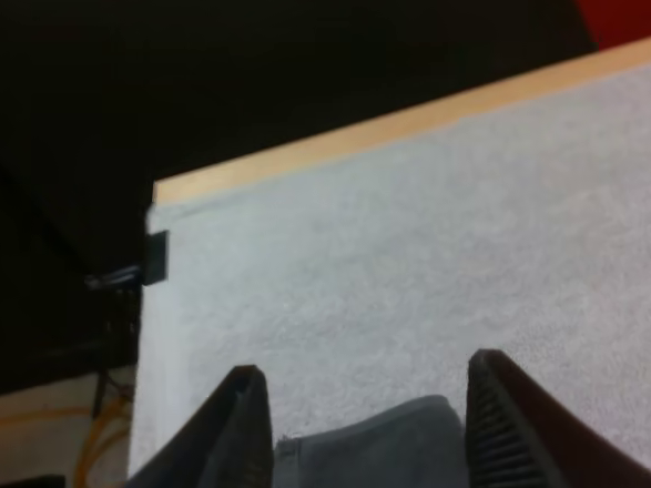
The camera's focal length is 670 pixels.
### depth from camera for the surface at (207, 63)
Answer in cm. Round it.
86 centimetres

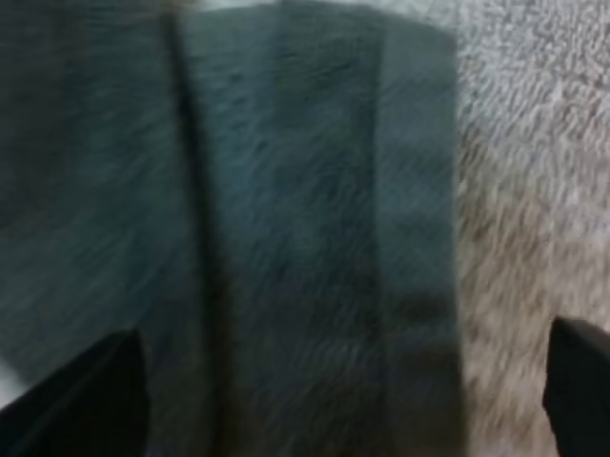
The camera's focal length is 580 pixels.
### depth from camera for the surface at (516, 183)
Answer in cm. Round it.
17 centimetres

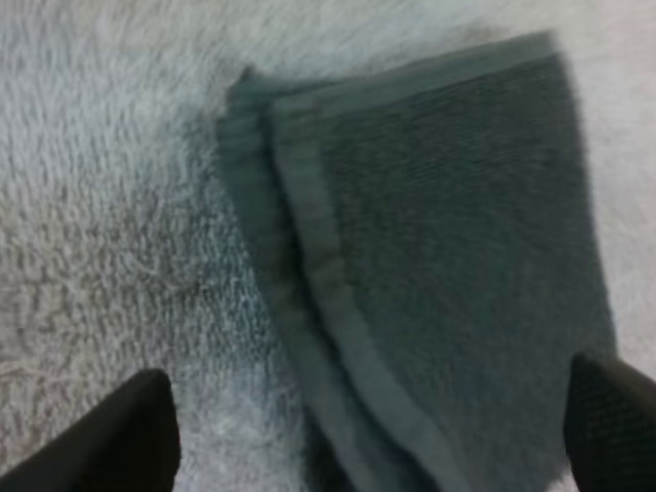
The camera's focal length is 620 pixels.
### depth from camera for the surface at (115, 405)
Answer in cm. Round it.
7 centimetres

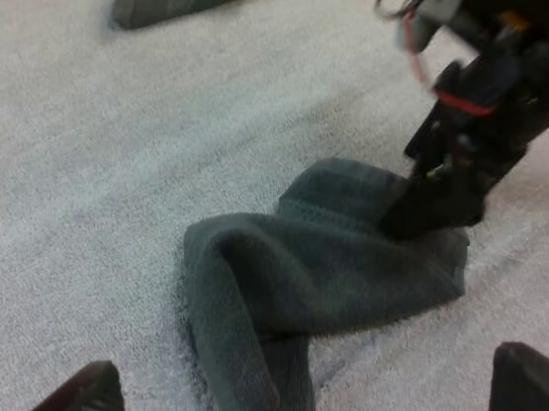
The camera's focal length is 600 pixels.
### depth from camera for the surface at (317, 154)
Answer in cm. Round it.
51 centimetres

